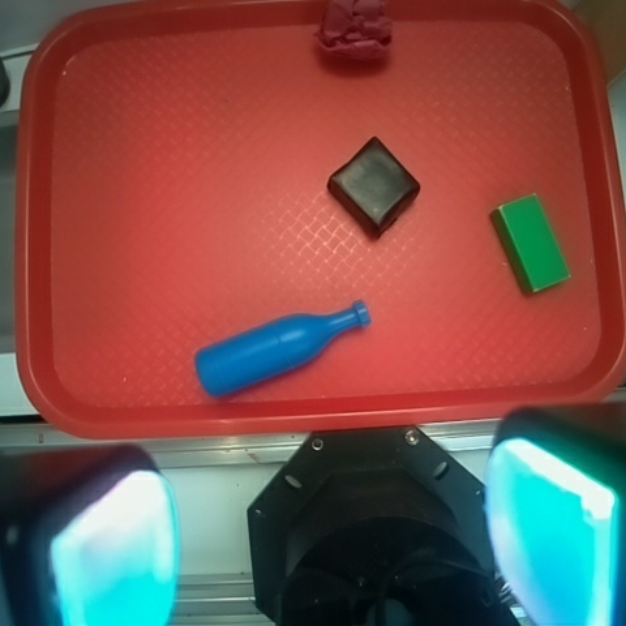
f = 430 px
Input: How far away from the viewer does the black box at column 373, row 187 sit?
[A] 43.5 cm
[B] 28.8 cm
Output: [B]
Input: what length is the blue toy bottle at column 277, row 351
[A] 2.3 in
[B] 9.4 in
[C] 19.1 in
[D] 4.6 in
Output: [D]
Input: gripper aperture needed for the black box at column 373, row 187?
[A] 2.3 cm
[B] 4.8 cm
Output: [B]
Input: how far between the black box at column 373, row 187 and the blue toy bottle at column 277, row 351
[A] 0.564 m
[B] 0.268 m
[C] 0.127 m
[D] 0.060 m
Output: [C]
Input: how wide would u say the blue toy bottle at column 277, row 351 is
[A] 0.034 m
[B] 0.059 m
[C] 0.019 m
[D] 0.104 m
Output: [A]
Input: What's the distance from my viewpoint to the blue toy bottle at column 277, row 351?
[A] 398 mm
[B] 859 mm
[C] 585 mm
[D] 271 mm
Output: [D]
